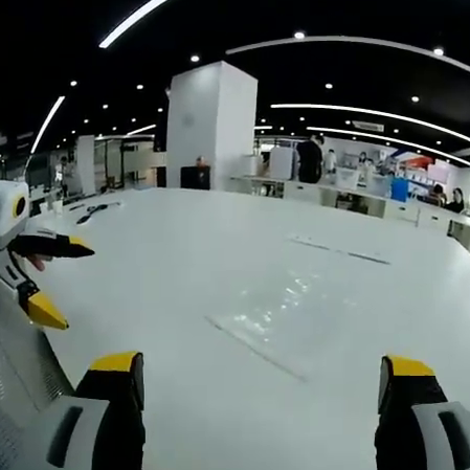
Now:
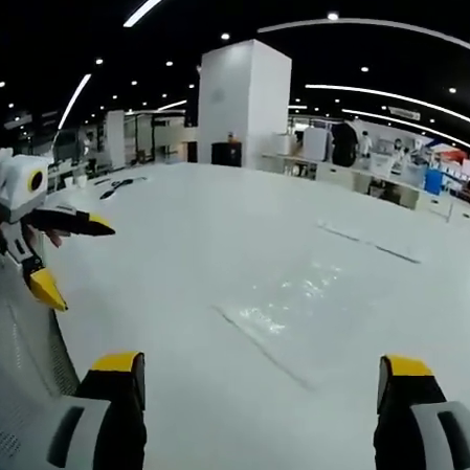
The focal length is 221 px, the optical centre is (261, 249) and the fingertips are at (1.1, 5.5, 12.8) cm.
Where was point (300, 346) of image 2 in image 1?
[287, 345]
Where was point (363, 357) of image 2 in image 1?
[350, 350]
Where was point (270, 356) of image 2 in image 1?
[261, 354]
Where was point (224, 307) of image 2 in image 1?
[211, 316]
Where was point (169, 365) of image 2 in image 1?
[161, 372]
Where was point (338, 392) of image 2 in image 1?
[331, 382]
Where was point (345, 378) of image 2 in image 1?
[336, 369]
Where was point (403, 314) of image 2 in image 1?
[382, 310]
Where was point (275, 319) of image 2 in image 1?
[261, 323]
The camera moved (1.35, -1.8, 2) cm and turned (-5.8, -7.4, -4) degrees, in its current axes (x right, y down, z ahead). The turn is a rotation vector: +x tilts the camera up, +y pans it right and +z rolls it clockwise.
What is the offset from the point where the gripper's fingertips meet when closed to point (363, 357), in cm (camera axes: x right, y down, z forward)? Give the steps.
In image 1: (350, 350)
Lens distortion: too large to triangulate
Depth ≈ 22.2 cm
Right of the camera ≈ 12.3 cm
Down from the camera ≈ 12.9 cm
From the fingertips = (right, down, depth) - fingertips = (12.3, 12.9, 22.2) - (1.1, 5.5, 12.8) = (11.2, 7.4, 9.4) cm
If I closed now, would that point be between the fingertips? no
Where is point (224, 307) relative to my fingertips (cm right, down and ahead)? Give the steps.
In image 1: (211, 316)
Lens distortion: too large to triangulate
Depth ≈ 28.9 cm
Right of the camera ≈ -5.0 cm
Down from the camera ≈ 7.8 cm
From the fingertips = (right, down, depth) - fingertips = (-5.0, 7.8, 28.9) - (1.1, 5.5, 12.8) = (-6.1, 2.3, 16.1) cm
If I closed now, would that point be between the fingertips? no
